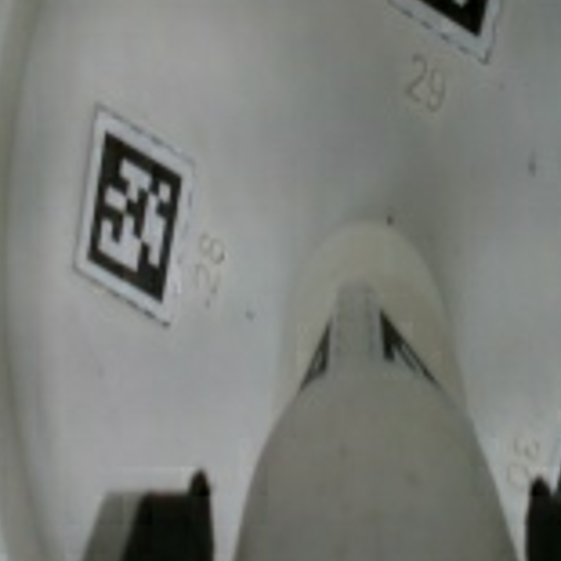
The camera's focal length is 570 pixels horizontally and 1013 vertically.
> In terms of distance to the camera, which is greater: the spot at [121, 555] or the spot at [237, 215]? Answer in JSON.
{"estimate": "spot at [237, 215]"}
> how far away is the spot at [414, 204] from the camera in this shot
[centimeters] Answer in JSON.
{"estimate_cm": 13.7}
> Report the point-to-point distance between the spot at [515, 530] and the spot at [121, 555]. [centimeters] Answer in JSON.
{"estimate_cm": 10.7}
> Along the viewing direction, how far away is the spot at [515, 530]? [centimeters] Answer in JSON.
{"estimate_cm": 14.6}
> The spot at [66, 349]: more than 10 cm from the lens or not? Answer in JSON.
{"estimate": true}
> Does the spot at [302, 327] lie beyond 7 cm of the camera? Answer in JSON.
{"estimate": true}
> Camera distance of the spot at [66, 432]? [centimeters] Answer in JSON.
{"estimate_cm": 15.8}
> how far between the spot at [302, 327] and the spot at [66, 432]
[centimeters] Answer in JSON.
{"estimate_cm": 6.5}
